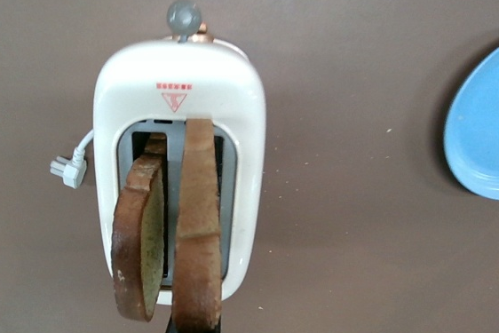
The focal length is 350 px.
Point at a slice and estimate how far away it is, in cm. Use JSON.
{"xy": [138, 222], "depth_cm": 20.1}
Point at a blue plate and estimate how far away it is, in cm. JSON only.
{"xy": [472, 122], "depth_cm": 39.9}
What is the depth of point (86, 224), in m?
0.462
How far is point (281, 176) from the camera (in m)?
0.433
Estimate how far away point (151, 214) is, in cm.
22.7
